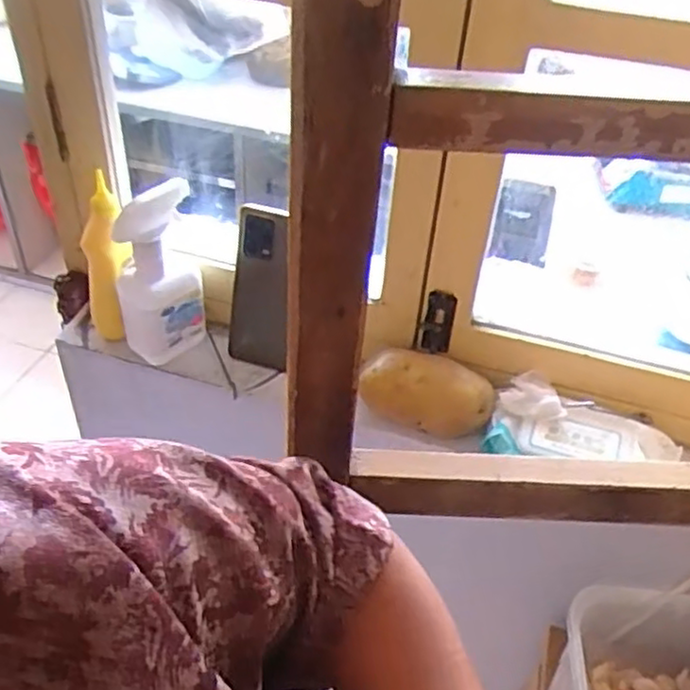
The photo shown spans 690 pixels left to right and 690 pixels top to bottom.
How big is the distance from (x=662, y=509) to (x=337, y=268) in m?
0.299

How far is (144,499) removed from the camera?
27.1 centimetres

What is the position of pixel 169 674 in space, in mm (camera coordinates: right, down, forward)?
(-58, 109, 236)

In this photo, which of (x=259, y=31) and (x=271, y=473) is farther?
(x=259, y=31)

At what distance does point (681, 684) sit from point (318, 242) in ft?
1.822

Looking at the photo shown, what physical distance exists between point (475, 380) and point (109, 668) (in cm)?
49.6

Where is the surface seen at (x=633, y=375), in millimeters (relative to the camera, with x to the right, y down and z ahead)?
(273, 29, 671)

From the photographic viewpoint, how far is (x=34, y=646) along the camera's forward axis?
20.8 centimetres

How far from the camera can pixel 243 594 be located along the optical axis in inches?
11.64

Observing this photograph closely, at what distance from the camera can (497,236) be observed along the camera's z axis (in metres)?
0.651

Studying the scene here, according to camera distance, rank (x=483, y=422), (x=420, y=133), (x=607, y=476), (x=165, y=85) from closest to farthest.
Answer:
(x=420, y=133), (x=607, y=476), (x=483, y=422), (x=165, y=85)

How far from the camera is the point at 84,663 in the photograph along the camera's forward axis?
0.707 feet

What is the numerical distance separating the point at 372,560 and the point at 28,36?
55.4 cm

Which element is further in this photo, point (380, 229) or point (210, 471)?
point (380, 229)

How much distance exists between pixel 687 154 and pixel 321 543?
0.253 meters

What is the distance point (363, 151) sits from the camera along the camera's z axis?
0.315 m

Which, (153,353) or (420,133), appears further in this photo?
(153,353)

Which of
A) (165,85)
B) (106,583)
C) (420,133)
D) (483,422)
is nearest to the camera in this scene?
(106,583)

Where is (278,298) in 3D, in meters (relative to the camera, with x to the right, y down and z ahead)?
(-0.067, -0.047, 0.710)

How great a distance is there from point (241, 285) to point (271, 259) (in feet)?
0.163

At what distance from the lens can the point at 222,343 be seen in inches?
30.75

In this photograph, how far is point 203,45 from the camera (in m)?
0.685

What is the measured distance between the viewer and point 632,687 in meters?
0.627
